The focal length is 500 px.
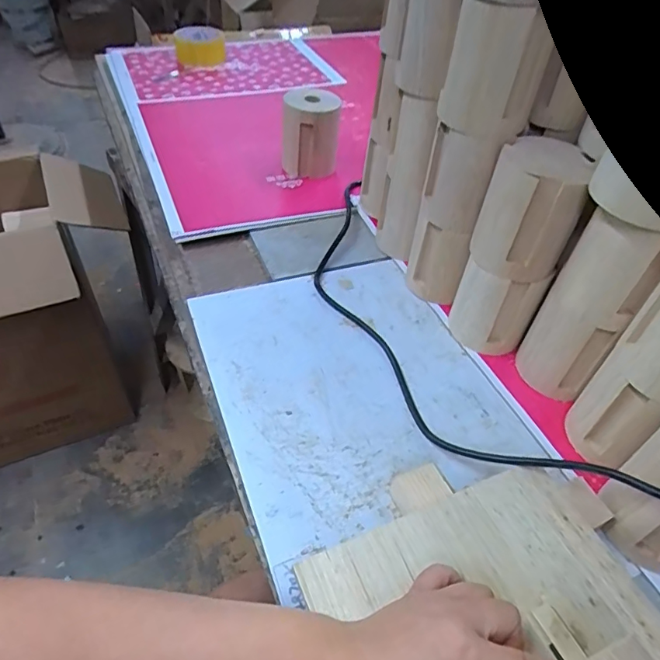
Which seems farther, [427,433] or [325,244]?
[325,244]

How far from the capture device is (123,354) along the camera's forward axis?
4.529 feet

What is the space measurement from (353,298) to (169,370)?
0.842 meters

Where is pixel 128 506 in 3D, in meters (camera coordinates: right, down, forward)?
(-0.432, 0.378, 1.079)

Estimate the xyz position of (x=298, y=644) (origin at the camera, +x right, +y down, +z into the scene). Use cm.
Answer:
(-1.6, 16.1, 25.7)

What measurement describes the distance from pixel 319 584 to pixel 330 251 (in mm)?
390

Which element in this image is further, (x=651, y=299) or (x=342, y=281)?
(x=342, y=281)

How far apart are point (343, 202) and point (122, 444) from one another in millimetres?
841

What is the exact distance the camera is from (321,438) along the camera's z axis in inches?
17.24

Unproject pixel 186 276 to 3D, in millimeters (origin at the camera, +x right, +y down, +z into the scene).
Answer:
(-169, -63, 596)

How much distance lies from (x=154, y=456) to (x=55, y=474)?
0.722ft

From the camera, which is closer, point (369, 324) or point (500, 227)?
point (500, 227)

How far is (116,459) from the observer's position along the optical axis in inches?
45.72

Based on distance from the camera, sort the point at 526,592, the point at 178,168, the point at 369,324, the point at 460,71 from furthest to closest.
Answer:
the point at 178,168 → the point at 369,324 → the point at 460,71 → the point at 526,592

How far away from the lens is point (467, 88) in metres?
0.422

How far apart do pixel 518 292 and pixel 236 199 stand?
0.480m

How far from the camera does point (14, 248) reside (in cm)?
77.7

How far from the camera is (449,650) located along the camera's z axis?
257mm

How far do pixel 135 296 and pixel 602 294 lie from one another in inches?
54.21

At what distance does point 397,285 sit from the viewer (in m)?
0.595

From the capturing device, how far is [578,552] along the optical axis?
0.357 metres

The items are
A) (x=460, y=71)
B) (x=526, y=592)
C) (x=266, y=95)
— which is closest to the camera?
(x=526, y=592)

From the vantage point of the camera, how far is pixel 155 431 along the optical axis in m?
1.213
